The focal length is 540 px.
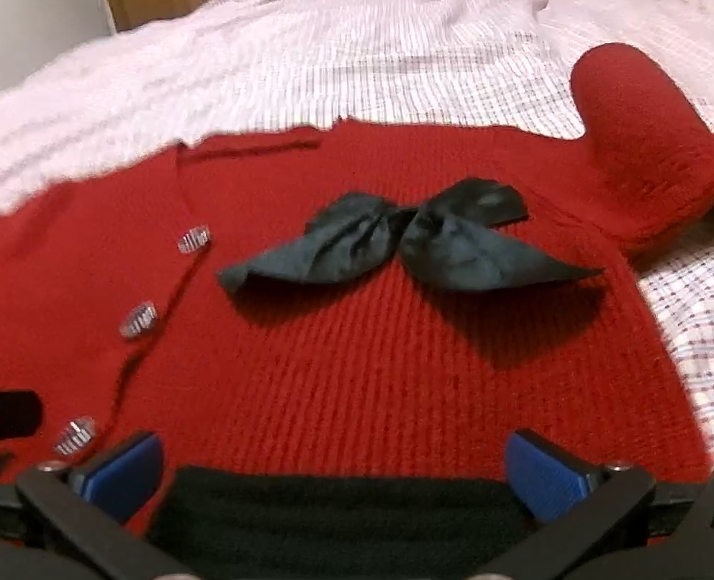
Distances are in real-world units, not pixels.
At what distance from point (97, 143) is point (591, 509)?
546 millimetres

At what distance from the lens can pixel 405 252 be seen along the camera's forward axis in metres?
0.242

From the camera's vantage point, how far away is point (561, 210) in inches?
9.81

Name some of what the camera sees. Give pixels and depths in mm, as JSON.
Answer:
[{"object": "bow", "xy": [413, 237], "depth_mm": 250}]

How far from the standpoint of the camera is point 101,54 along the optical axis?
108.9cm

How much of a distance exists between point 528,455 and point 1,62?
2938mm

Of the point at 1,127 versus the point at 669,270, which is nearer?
the point at 669,270

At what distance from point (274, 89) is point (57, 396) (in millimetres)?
374

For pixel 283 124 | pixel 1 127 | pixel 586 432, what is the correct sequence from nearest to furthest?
pixel 586 432 → pixel 283 124 → pixel 1 127

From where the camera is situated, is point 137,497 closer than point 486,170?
Yes

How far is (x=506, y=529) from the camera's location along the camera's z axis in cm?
11.2

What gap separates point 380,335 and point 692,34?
1.876 feet

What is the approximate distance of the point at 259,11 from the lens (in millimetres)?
1100

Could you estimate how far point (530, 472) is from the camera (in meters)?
0.111

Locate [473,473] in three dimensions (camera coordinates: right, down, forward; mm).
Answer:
(34, 53, 148)

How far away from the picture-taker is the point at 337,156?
354 mm

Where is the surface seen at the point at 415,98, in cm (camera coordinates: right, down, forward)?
(5.1, -16.4, 43.8)

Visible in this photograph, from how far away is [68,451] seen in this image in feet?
0.568
